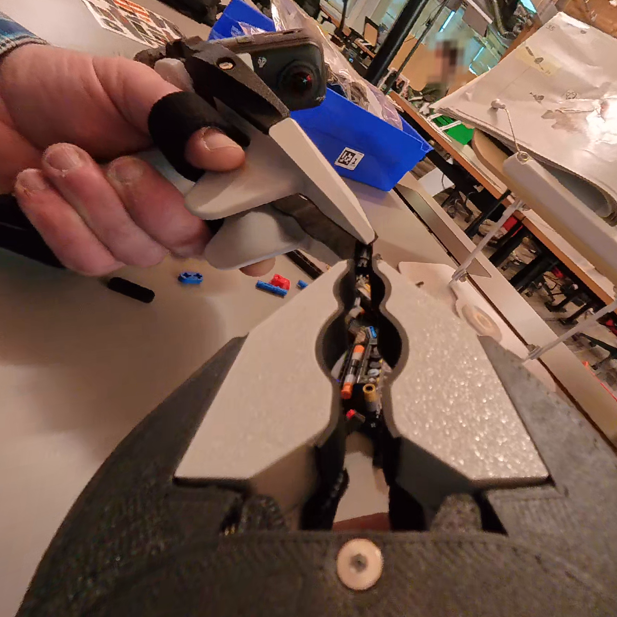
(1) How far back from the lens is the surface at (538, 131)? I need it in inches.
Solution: Roughly 14.2 inches from the viewpoint.
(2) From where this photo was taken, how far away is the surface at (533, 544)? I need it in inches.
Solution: That's 2.0 inches.
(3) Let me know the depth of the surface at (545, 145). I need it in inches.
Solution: Looks like 13.7 inches.
